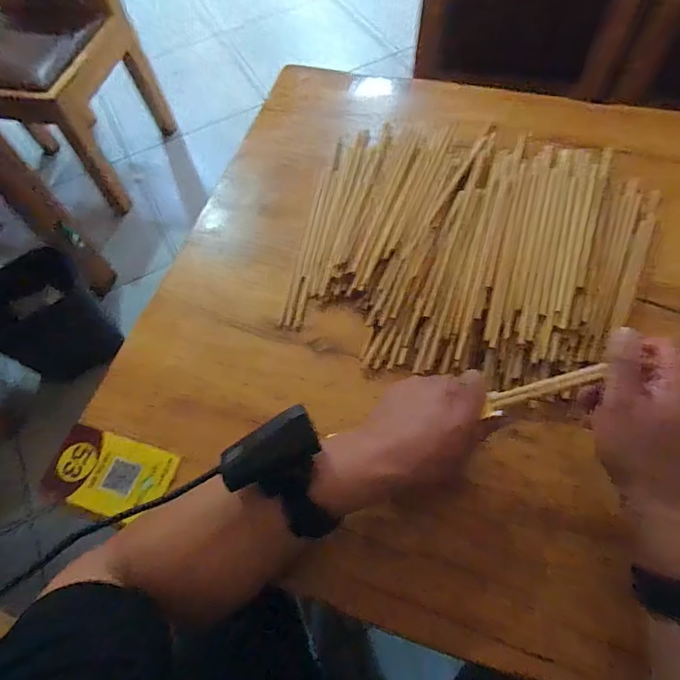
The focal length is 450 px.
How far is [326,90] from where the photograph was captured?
2.387 feet

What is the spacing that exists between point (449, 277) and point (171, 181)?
1.885m

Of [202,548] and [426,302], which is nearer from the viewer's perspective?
[202,548]

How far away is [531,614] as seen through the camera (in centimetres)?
35.7

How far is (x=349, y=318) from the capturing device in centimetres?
48.6

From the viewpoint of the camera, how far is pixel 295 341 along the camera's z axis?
48.6 centimetres

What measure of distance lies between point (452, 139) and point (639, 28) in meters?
0.759

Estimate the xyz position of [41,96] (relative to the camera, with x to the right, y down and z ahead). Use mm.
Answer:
(-892, -726, 1336)

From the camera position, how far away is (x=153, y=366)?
47.1 cm

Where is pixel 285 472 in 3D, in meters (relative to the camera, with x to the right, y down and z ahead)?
(-0.039, 0.095, 0.318)

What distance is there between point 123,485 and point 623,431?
1.405 feet

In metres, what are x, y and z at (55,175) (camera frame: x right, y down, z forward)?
(-1.265, -0.731, 1.982)

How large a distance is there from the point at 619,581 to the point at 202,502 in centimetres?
32.5

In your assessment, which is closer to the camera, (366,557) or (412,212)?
(366,557)

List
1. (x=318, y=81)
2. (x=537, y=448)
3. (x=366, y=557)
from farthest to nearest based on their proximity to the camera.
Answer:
1. (x=318, y=81)
2. (x=537, y=448)
3. (x=366, y=557)

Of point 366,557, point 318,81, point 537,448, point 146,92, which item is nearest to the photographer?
point 366,557

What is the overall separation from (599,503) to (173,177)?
2.107 meters

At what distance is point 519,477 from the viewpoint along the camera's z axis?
412 mm

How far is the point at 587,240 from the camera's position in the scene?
49.0cm

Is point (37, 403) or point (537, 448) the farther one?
point (37, 403)

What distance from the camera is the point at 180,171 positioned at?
2074 millimetres

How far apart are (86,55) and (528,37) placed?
1.337m

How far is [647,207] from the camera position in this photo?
1.771 feet
